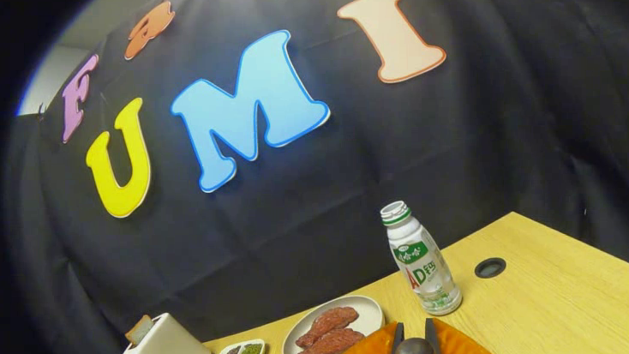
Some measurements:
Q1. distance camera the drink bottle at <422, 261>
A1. The depth is 31.5cm.

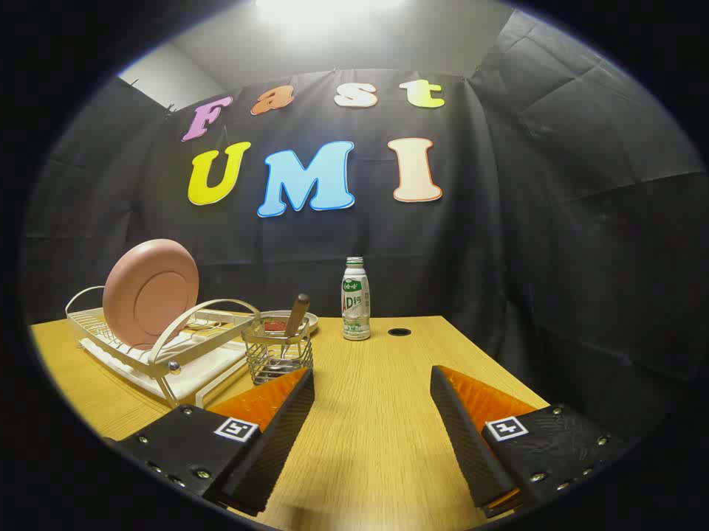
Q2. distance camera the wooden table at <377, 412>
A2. The depth is 21.8cm.

